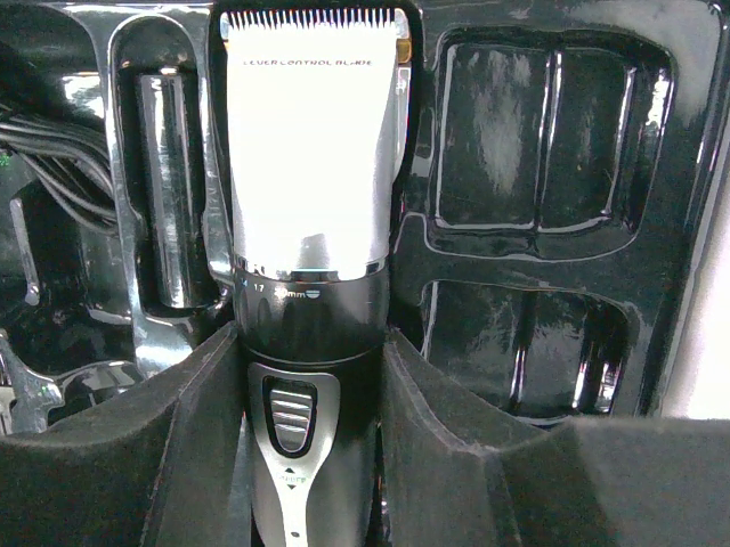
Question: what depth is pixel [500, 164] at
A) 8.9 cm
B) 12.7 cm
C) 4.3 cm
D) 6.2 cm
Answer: B) 12.7 cm

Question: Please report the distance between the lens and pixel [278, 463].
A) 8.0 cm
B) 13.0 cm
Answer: B) 13.0 cm

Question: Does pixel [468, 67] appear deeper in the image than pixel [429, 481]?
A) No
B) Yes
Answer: B) Yes

